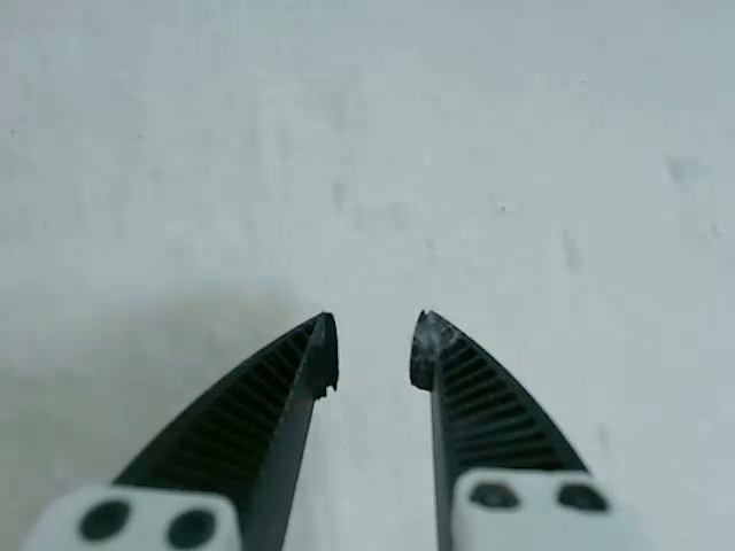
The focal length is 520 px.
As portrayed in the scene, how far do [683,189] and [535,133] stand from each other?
77 mm

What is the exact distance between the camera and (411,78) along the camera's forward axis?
20.7 centimetres

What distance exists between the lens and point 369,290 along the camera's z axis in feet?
0.599

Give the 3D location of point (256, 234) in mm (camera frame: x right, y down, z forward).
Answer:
(-42, -14, 179)

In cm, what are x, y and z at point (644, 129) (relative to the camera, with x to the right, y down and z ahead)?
(12.2, -6.7, 23.7)

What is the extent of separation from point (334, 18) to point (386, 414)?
0.493 feet

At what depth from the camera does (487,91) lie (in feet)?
0.710

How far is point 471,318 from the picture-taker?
0.637 ft

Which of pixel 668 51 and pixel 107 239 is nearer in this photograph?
pixel 107 239

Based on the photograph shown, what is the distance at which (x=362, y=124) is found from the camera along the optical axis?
0.198 meters

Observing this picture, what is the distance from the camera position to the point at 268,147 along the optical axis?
18.6 centimetres

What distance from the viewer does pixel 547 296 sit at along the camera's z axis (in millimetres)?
202

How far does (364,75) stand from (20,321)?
14.4 centimetres

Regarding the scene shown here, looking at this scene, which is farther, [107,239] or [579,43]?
[579,43]

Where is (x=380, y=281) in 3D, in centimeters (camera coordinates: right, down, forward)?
(0.1, 0.2, 18.6)

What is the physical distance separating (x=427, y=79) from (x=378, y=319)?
0.329 ft

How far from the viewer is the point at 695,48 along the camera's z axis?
0.844 ft

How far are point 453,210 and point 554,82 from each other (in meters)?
0.080

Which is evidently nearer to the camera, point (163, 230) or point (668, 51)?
point (163, 230)

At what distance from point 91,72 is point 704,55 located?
276mm

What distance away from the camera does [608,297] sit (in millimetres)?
213
